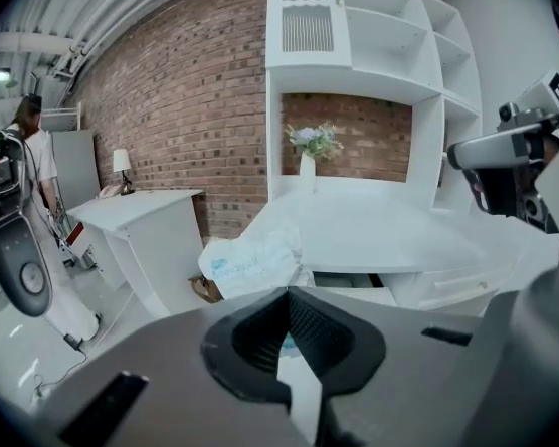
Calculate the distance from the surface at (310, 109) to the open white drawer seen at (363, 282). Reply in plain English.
It comes to 33.3 inches.
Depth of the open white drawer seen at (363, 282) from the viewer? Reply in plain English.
Roughly 18.4 inches.
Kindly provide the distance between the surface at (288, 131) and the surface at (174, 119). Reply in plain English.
roughly 31.4 inches
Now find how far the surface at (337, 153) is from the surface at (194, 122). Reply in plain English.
Best guess: 35.7 inches.
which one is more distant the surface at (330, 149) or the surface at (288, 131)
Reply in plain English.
Probably the surface at (288, 131).
